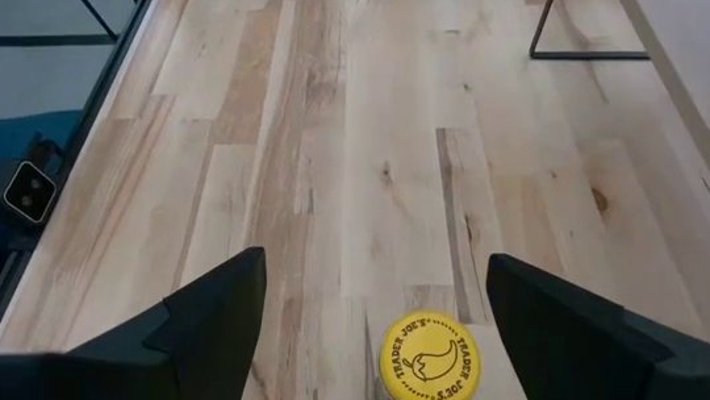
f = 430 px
Between the spot at pixel (70, 33) and the spot at pixel (359, 117), what's closest to the camera?
The spot at pixel (359, 117), it seems.
Next, the distance between the spot at pixel (455, 141) and the spot at pixel (359, 117). I need it in cm.
About 10.0 cm.
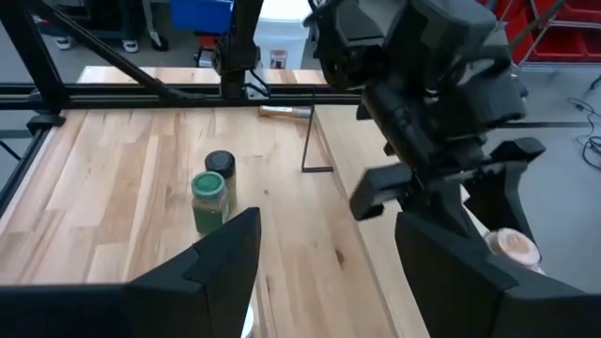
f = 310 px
Between the spot at pixel (360, 29) and the spot at pixel (128, 271), what's closest to the camera?
The spot at pixel (360, 29), it seems.
Next, the distance between the spot at pixel (88, 134) and the spot at pixel (360, 29). I need it in cm.
About 56.5 cm.
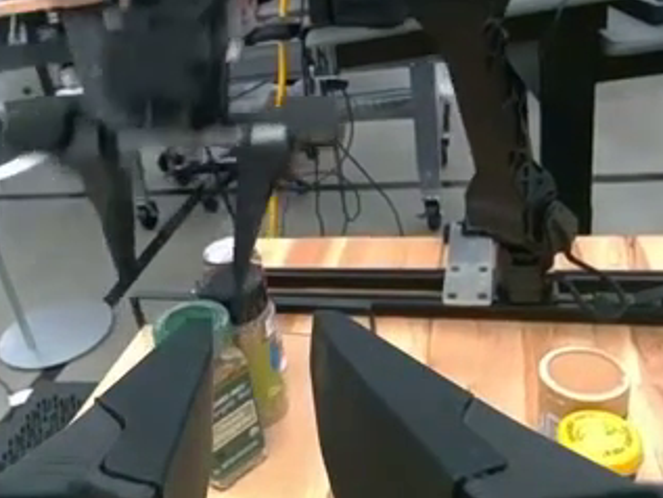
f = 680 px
Between the spot at pixel (622, 352) and the spot at pixel (392, 82), what's closest to the camera?
The spot at pixel (622, 352), it seems.
Next, the distance between the spot at pixel (126, 258) and the spot at pixel (174, 409). I need it in cm.
About 31.0 cm.
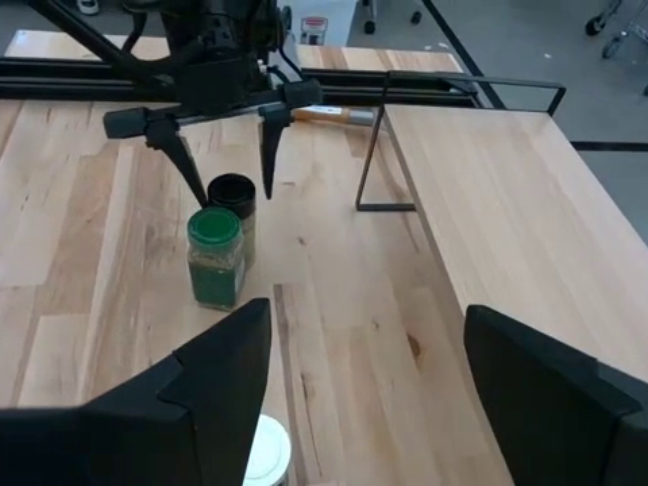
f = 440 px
Between the spot at pixel (81, 323) and the spot at pixel (517, 42), what's closest to the camera?
The spot at pixel (81, 323), it seems.
Next, the distance between the spot at pixel (451, 150) and the spot at pixel (81, 323). I need it in cm.
About 38.9 cm.
